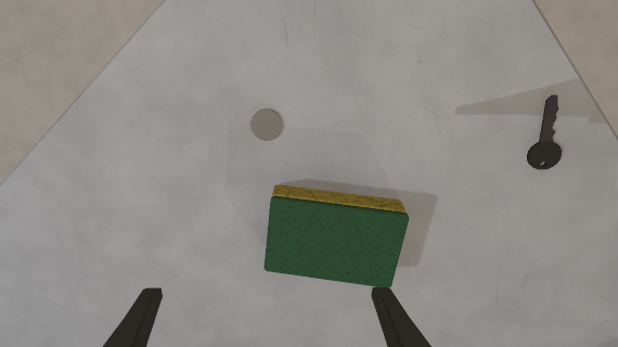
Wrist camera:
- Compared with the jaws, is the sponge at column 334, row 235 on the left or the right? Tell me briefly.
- Right for the sponge at column 334, row 235.
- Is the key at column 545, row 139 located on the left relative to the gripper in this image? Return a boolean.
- False
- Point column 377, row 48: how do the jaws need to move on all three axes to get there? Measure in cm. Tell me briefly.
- That's 7.4 cm right, 6.4 cm up and 15.5 cm forward.
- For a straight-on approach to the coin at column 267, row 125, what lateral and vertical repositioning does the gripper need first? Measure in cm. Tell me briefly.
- 0.0 cm right and 0.9 cm up.
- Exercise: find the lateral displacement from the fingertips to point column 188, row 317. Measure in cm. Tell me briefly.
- 7.7 cm left, approximately.
